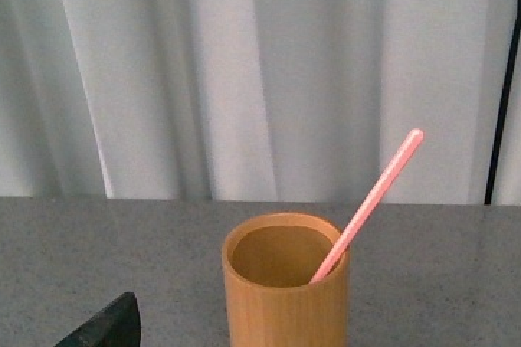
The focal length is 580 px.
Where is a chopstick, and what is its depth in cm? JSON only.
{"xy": [364, 206], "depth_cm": 33.7}
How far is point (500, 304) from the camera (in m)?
0.505
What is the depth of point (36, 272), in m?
0.547
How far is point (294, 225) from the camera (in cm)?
38.4
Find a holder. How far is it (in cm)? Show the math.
Location: (285, 326)
Endpoints: (229, 321), (346, 321)
Apparent span = 346 - 229 = 117 px
Actual span ≈ 7.4 cm
Depth = focal length · actual span / apparent span = 580 · 7.4 / 117 = 36.7 cm
